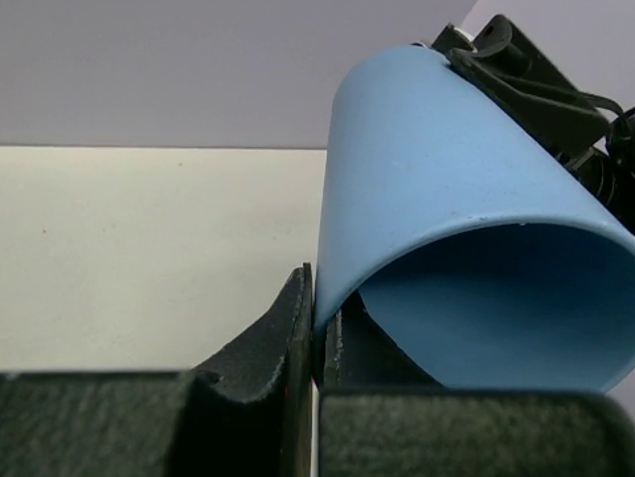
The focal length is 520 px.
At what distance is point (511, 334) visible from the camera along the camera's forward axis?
0.16m

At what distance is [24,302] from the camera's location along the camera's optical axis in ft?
1.95

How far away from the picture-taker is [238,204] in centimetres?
83.6

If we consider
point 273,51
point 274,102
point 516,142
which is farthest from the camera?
point 274,102

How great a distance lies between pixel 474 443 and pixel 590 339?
12.9 cm

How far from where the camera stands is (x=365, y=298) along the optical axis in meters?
0.18

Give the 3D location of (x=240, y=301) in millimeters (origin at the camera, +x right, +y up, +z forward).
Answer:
(-105, -86, 724)

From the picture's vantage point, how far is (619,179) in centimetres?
27.9

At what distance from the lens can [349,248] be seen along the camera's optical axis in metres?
0.11

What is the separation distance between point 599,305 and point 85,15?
2.121ft

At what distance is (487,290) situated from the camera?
17.5cm

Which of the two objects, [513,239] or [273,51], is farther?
[273,51]

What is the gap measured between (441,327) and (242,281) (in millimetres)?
592

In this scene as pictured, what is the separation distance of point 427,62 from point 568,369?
11.4 cm

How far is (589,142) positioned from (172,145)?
72.5cm

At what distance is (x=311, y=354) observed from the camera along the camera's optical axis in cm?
8.9

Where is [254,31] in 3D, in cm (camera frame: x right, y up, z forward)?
(-8.8, 29.2, 72.5)

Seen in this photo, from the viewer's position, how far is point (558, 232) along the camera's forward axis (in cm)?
15.1

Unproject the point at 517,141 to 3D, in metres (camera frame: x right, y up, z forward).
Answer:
(0.051, 0.025, 0.127)

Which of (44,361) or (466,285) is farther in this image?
(44,361)

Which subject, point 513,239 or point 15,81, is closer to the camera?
point 513,239

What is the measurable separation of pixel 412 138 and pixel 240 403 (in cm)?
10.1

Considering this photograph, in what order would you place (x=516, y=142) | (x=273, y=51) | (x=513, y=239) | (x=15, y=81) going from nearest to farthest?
(x=516, y=142) < (x=513, y=239) < (x=15, y=81) < (x=273, y=51)
